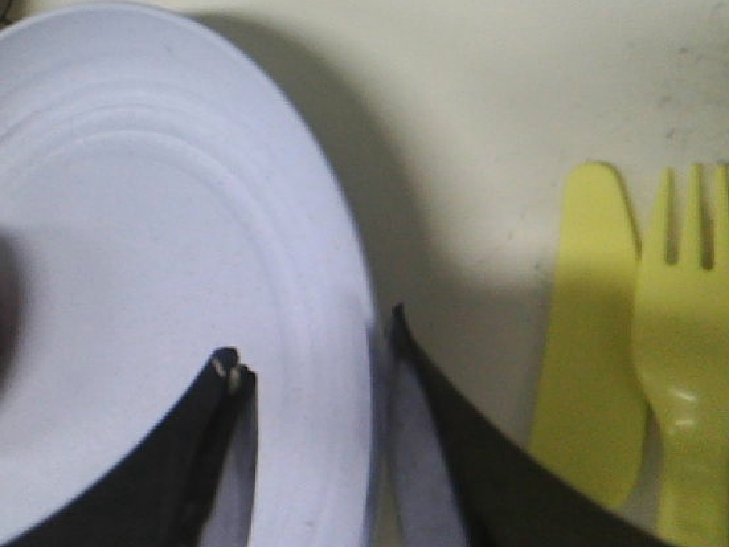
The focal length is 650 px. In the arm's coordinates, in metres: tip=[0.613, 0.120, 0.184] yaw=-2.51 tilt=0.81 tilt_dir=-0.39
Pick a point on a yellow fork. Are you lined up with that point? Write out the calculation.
Yellow fork: pixel (680, 321)
Going straight down, the gripper lands at: (382, 396)
Offset right in the picture ≈ 0.058 m
Offset up in the picture ≈ 0.013 m
Picture right, in the arm's axes = (cos(yaw), sin(yaw)) = (cos(-2.51), sin(-2.51)) = (-0.807, -0.590)
Picture up, in the arm's axes = (-sin(yaw), cos(yaw)) = (0.590, -0.807)
Move = offset right × picture right + offset up × picture up = 0.058 × (-0.807, -0.590) + 0.013 × (0.590, -0.807) = (-0.039, -0.045) m
Target = tip + move = (0.613, 0.120) + (-0.039, -0.045) = (0.574, 0.075) m
Distance to move = √((-0.039)² + (-0.045)²) = 0.060 m
Lined up (within 0.02 m)? 0.060 ≥ 0.02, so no
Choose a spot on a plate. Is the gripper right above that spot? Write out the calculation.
Plate: pixel (136, 201)
Going straight down, the gripper lands at: (382, 396)
Offset right in the picture ≈ -0.083 m
Offset up in the picture ≈ 0.062 m
Picture right, in the arm's axes = (cos(yaw), sin(yaw)) = (cos(-2.51), sin(-2.51)) = (-0.807, -0.590)
Picture up, in the arm's axes = (-sin(yaw), cos(yaw)) = (0.590, -0.807)
Move = offset right × picture right + offset up × picture up = -0.083 × (-0.807, -0.590) + 0.062 × (0.590, -0.807) = (0.104, -0.001) m
Target = tip + move = (0.613, 0.120) + (0.104, -0.001) = (0.717, 0.119) m
Distance to move = √(0.104² + (-0.001)²) = 0.104 m
Lined up (within 0.02 m)? 0.104 ≥ 0.02, so no
